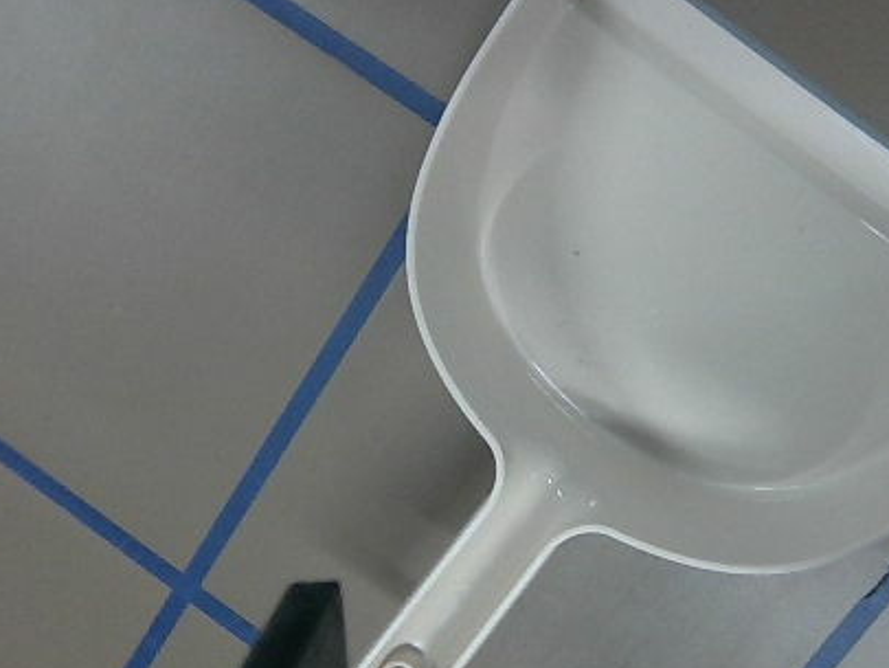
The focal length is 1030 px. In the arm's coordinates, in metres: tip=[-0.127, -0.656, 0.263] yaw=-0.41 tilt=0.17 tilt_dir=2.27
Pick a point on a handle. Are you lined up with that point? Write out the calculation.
Handle: at (530, 510)
Spot straight below the gripper: (718, 360)
Gap right in the picture ~ -0.062 m
Gap up in the picture ~ -0.045 m
Picture right, in the arm's axes = (cos(yaw), sin(yaw)) = (cos(-0.41), sin(-0.41)) = (0.917, -0.399)
Picture up, in the arm's axes = (-sin(yaw), cos(yaw)) = (0.399, 0.917)
Move = gap right * picture right + gap up * picture up = -0.062 * (0.917, -0.399) + (-0.045) * (0.399, 0.917) = (-0.075, -0.017) m
Goal = tip + move = (-0.127, -0.656) + (-0.075, -0.017) = (-0.202, -0.673) m
Distance to move = sqrt((-0.075)**2 + (-0.017)**2) = 0.077 m
Lined up (within 0.02 m)? 0.077 >= 0.02, so no
